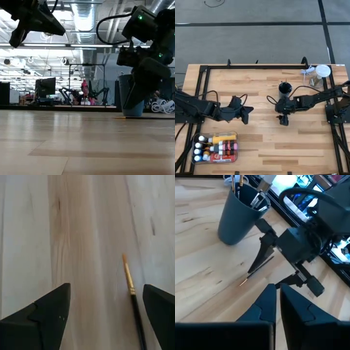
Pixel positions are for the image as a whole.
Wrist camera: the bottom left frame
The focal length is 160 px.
* **farther of pixel [139, 219] and pixel [106, 343]:** Pixel [139, 219].
* **pixel [156, 199] distance from the thin dark-handled brush seen at [131, 294]:** 92 millimetres.
* **closer one (the thin dark-handled brush seen at [131, 294], pixel [85, 186]):** The thin dark-handled brush seen at [131, 294].
* **pixel [37, 188] or pixel [25, 300] nearer camera:** Pixel [25, 300].
* **pixel [47, 256] distance to camera:** 142 millimetres.
* **pixel [156, 199] z-depth:** 147 millimetres.
